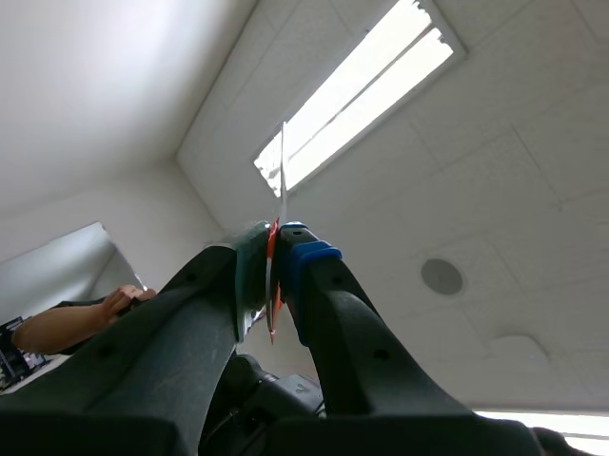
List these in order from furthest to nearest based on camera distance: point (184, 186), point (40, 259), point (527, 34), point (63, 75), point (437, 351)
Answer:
point (184, 186)
point (40, 259)
point (437, 351)
point (63, 75)
point (527, 34)

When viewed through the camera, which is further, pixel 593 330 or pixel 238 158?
pixel 238 158

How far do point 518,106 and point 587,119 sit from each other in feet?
0.620

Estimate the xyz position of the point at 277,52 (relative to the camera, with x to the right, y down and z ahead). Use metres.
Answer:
(-0.144, -0.753, 1.606)

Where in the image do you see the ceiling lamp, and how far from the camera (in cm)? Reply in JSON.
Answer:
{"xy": [353, 101], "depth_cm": 149.6}

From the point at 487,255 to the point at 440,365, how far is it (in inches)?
29.63

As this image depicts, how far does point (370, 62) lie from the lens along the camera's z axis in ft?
4.531

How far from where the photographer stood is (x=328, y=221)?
6.212ft

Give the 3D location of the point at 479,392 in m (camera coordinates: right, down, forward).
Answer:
(0.835, 0.828, 1.823)

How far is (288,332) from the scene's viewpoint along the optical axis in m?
2.519

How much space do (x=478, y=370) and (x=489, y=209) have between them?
855mm

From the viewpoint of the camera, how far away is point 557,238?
125.7 centimetres

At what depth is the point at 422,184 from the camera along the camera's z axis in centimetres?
148.0

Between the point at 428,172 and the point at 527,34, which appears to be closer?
the point at 527,34

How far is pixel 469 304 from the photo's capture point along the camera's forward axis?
160.4 cm

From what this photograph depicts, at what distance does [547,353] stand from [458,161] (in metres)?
0.876

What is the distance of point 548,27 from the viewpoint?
1023 mm

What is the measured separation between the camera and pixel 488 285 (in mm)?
1503
